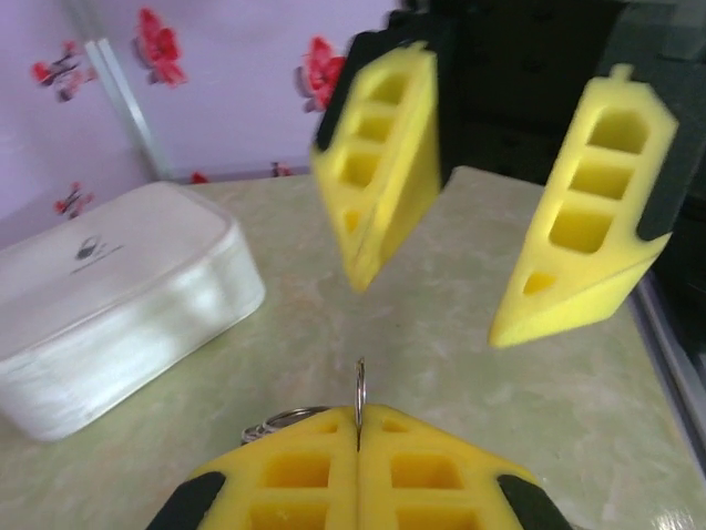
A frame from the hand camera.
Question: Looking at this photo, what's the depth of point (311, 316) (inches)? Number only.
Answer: 17.3

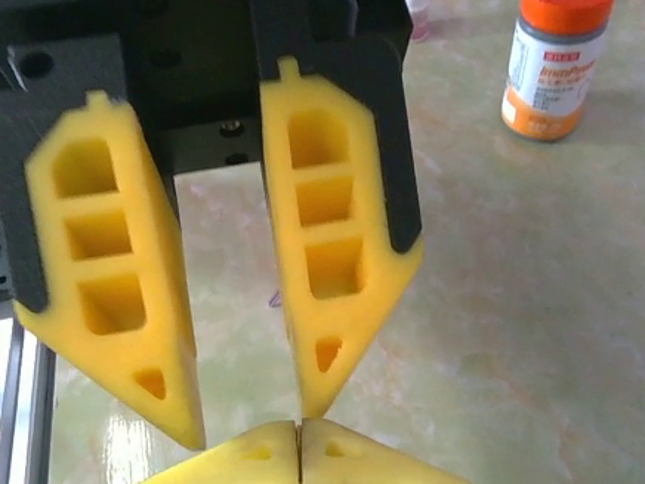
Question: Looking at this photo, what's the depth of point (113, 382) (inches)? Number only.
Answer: 3.8

